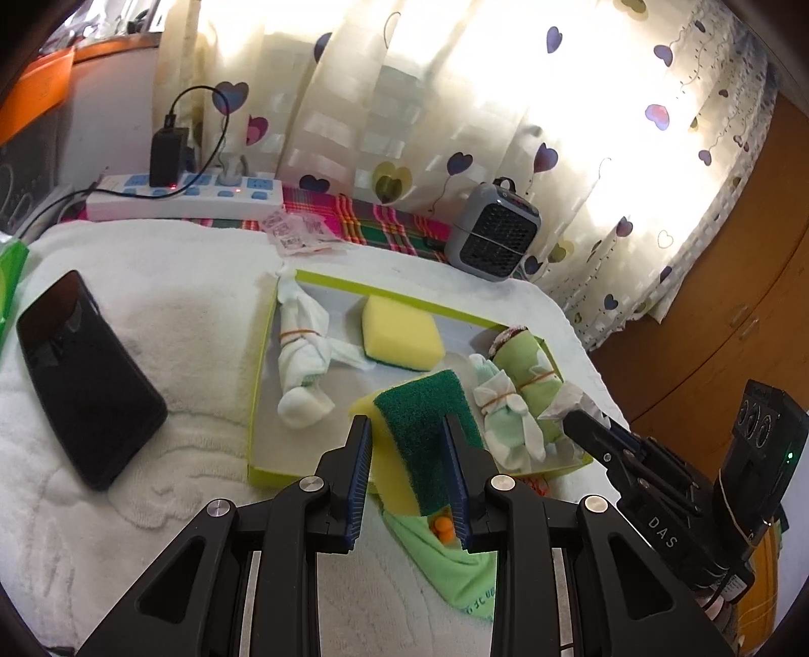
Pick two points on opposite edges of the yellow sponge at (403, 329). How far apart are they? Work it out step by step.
True size ~ 5.2 cm
Edge pixels: (393, 366), (411, 305)
Apparent size = sqrt((411 - 393)**2 + (366 - 305)**2) = 64 px
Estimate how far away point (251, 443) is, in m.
0.131
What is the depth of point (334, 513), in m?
0.069
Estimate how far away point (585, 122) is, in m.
0.376
